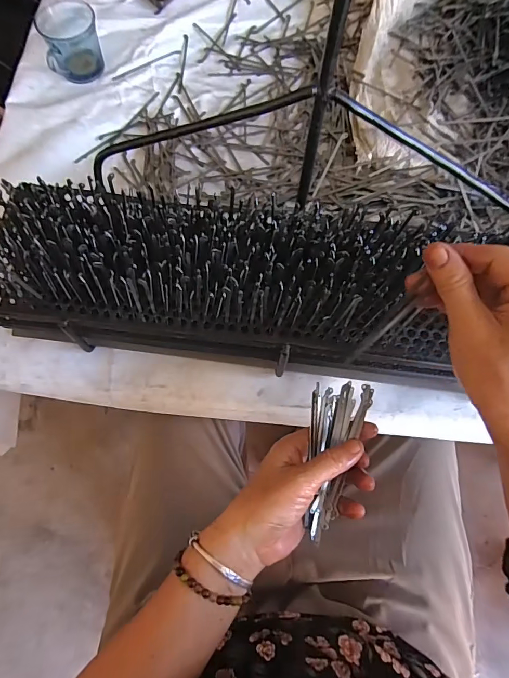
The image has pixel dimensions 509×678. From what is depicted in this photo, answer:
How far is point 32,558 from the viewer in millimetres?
892

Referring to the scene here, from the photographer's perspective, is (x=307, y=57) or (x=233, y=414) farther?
(x=307, y=57)

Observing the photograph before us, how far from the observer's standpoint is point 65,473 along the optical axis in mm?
950

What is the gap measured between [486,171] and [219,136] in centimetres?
34.9

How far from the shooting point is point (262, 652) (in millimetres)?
308

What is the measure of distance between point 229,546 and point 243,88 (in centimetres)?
60.1

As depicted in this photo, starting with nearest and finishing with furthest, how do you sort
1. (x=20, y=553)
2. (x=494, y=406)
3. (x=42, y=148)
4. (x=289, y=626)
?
(x=494, y=406) → (x=289, y=626) → (x=42, y=148) → (x=20, y=553)

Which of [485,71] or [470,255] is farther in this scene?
[485,71]

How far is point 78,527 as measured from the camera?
887 mm

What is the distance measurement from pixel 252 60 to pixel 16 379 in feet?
1.825

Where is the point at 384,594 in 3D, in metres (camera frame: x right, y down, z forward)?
(0.132, 0.259, 0.390)

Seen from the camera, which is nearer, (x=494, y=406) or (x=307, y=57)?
(x=494, y=406)

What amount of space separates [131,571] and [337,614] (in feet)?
0.698

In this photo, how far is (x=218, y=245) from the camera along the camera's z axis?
0.347m

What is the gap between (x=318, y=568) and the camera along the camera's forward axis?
0.392m

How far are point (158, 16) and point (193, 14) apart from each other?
0.054 m

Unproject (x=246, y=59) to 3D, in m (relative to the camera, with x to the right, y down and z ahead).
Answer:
(-0.013, -0.418, 0.606)

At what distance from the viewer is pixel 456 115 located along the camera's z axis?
0.564 metres

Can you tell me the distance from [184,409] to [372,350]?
0.204 meters

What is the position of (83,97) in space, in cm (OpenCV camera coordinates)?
(-24.1, -33.9, 56.0)

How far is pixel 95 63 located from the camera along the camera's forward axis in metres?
0.586

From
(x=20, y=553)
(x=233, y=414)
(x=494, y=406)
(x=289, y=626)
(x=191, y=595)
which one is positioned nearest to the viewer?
(x=494, y=406)

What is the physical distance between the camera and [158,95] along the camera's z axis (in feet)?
1.889
